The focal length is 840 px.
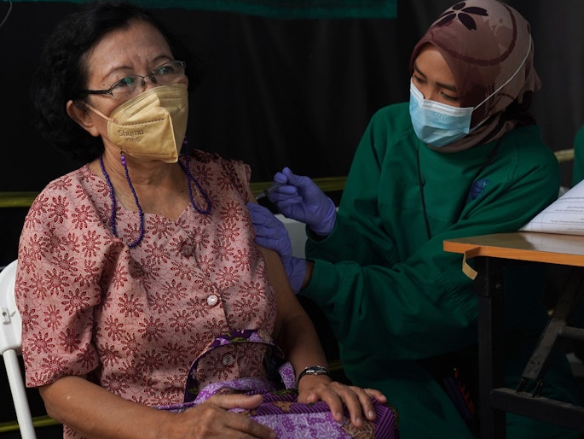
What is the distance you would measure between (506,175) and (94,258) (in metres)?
1.16

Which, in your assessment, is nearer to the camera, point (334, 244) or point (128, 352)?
point (128, 352)

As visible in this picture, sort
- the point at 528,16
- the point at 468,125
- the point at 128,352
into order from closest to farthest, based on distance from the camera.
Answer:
the point at 128,352 → the point at 468,125 → the point at 528,16

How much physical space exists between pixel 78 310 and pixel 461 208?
45.9 inches

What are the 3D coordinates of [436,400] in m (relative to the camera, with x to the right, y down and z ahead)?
(0.41, 0.52, 2.39)

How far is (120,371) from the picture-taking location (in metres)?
1.77

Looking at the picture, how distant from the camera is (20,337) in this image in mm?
1950

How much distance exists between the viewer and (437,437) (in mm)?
2315

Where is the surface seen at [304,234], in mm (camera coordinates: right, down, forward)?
(43, 50, 2818)

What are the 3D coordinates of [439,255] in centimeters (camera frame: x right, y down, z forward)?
(39, 10, 225)

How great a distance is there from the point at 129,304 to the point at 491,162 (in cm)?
113

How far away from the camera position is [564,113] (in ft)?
12.2

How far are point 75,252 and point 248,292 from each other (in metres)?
0.39

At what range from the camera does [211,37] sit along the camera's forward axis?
2.76 metres

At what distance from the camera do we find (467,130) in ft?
7.44

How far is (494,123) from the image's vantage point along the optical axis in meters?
2.33

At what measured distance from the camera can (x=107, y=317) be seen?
174 cm

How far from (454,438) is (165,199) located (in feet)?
3.43

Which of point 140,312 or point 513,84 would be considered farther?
point 513,84

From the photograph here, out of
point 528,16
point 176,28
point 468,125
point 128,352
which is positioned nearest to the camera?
point 128,352

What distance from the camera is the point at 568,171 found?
3781 mm

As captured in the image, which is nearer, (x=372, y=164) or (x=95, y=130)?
(x=95, y=130)

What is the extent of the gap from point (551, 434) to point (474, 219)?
2.07 feet
